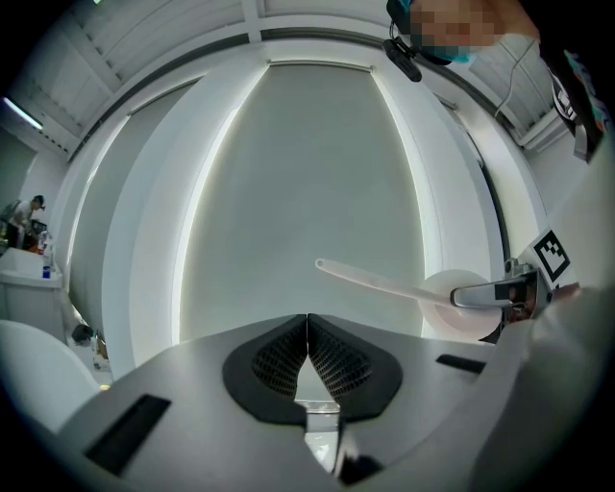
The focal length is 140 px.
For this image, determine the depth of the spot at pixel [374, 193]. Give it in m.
Its depth is about 0.45 m.
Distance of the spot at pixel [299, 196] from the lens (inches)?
The depth is 17 in.
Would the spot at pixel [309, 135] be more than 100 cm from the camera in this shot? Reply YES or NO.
NO
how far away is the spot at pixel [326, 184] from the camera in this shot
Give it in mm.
I'd estimate 453 mm.
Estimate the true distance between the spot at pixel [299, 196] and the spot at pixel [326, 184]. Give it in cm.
roughly 10 cm
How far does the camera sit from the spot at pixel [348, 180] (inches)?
18 in from the camera.
